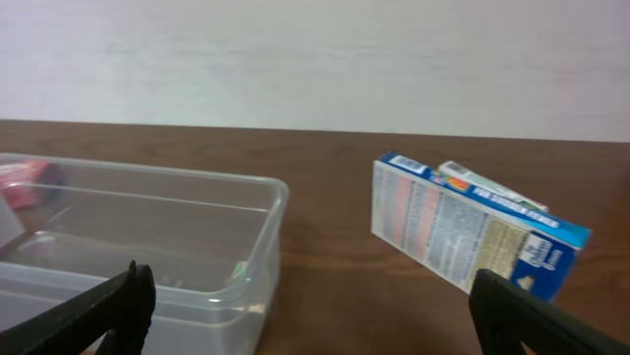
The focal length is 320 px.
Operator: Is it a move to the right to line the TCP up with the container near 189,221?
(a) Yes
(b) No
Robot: (b) No
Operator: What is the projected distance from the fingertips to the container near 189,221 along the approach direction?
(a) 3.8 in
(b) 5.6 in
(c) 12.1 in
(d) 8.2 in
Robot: (d) 8.2 in
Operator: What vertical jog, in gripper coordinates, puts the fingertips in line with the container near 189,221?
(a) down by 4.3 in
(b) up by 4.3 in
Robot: (a) down by 4.3 in
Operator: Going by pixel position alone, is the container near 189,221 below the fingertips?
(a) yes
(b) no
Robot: (b) no
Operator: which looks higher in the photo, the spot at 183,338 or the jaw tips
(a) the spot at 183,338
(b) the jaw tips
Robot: (b) the jaw tips
